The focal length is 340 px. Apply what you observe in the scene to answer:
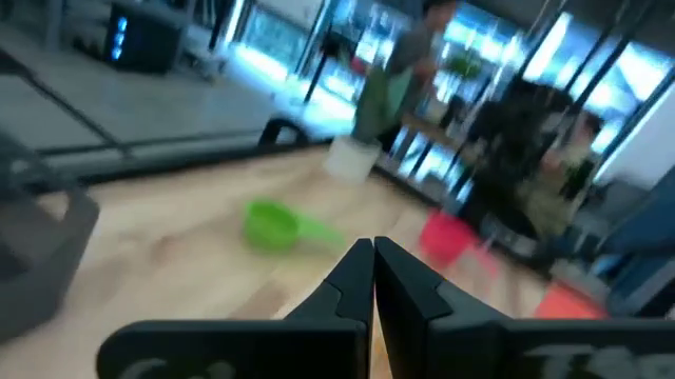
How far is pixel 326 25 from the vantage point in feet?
12.522

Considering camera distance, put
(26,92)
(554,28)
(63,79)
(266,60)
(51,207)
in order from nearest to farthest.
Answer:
(51,207) < (26,92) < (63,79) < (554,28) < (266,60)

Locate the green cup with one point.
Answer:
(272, 224)

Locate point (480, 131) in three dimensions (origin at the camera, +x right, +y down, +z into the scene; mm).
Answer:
(239, -106, 582)

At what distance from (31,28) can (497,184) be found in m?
3.697

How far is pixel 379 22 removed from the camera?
11.939ft

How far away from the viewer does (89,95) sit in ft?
7.295

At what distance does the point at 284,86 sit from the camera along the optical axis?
402.8 cm

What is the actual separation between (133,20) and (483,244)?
3176mm

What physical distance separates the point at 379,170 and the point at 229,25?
4.058m

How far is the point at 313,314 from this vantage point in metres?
0.060

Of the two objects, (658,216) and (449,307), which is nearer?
(449,307)

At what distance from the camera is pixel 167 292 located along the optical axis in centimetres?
28.5

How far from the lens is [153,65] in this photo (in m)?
3.018

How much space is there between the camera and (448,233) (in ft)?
1.970

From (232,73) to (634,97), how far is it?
3.930 meters

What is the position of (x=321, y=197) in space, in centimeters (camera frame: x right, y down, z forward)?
(-3.3, 0.7, 57.8)

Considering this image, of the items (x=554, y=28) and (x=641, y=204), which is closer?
(x=641, y=204)
